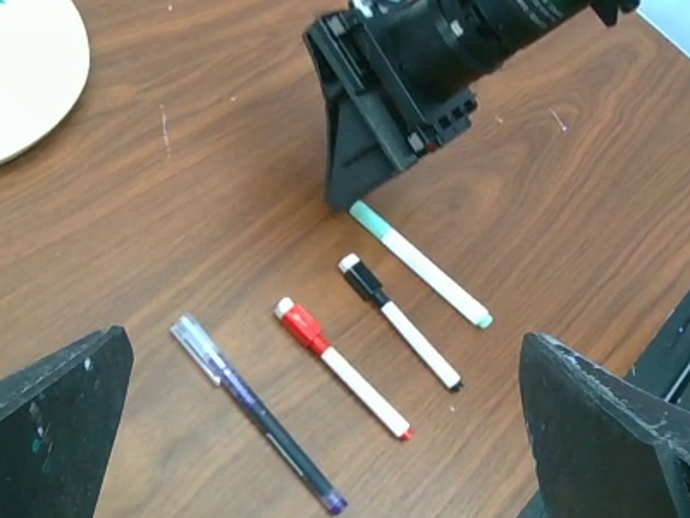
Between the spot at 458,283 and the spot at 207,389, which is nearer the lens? spot at 207,389
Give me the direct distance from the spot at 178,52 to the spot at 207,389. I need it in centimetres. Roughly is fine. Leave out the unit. 26
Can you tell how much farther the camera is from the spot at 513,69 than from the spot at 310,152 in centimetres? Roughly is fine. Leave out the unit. 11
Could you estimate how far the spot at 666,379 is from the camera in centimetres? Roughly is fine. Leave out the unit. 48
